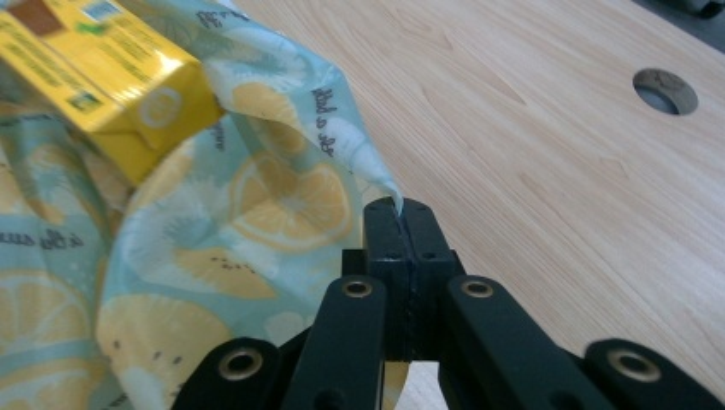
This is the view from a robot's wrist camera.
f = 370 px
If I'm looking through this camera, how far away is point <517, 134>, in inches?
10.0 in
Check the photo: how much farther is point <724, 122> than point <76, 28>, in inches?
6.2 in
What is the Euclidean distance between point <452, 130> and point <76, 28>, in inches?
8.0 in
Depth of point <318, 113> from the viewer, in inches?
5.0 in
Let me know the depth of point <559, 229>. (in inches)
8.7 in
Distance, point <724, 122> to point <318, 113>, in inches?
12.6 in
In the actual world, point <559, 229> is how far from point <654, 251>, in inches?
2.3 in
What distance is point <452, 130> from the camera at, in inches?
9.9 in
